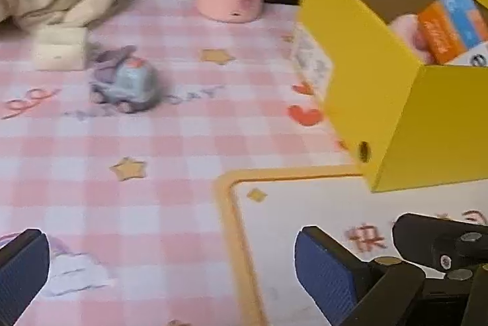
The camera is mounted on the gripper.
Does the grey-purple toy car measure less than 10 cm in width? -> Yes.
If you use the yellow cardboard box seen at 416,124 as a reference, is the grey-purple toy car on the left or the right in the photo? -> Left.
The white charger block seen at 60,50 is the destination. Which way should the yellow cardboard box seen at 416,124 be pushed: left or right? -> Left.
